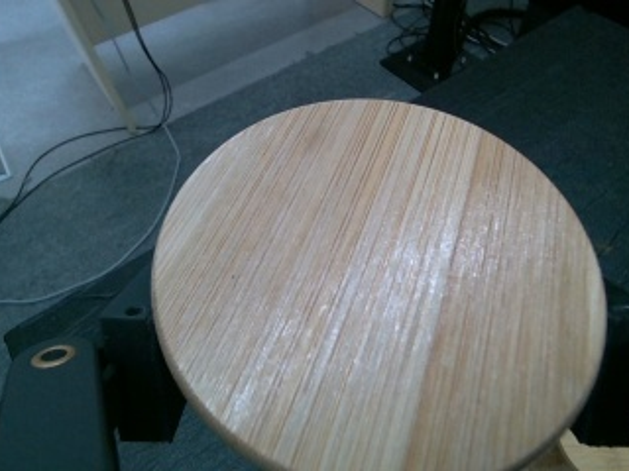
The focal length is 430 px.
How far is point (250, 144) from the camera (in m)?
0.09
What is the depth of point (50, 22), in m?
2.23
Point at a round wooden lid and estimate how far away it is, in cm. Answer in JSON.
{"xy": [382, 285], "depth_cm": 7.2}
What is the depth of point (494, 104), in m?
0.32
